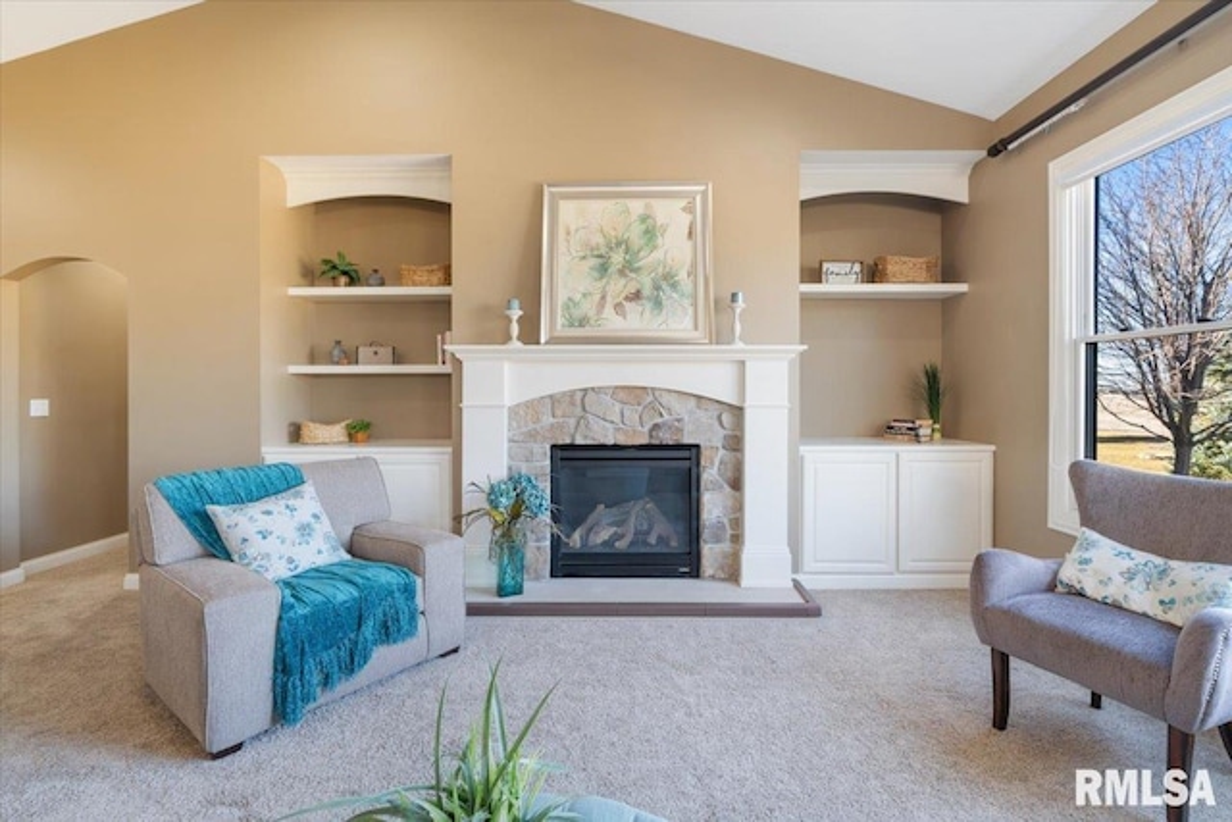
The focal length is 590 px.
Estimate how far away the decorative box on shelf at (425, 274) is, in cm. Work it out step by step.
Opposite edges: (400, 276), (450, 274)
Real size ~ 33.6 cm
Size in the image = sqrt((450 - 400)**2 + (276 - 274)**2) = 50 px
Depth = focal length * real size / size in the image = 590 * 33.6 / 50 = 396.5 cm
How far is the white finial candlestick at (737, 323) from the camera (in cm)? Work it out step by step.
Opposite edges: (736, 290), (740, 344)
Real size ~ 31.8 cm
Size in the image = sqrt((740 - 736)**2 + (344 - 290)**2) = 54 px
Depth = focal length * real size / size in the image = 590 * 31.8 / 54 = 347.4 cm
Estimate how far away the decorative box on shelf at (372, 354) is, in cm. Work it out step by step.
Opposite edges: (355, 354), (394, 354)
Real size ~ 27.4 cm
Size in the image = 394 - 355 = 39 px
Depth = focal length * real size / size in the image = 590 * 27.4 / 39 = 414.5 cm
